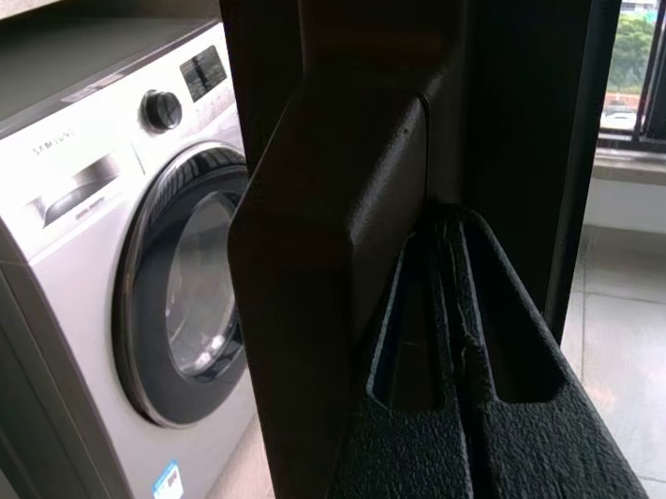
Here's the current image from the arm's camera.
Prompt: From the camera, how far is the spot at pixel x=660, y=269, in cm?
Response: Approximately 155.1 centimetres.

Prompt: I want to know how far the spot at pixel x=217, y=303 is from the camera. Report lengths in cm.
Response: Approximately 102.5 centimetres.

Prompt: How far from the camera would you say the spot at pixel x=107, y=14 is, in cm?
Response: Approximately 110.3 centimetres.

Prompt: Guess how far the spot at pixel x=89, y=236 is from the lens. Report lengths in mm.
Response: Approximately 738 millimetres.

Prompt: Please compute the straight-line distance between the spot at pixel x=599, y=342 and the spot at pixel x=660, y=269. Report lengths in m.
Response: Approximately 0.351 metres.

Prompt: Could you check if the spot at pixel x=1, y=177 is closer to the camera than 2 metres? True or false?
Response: True.

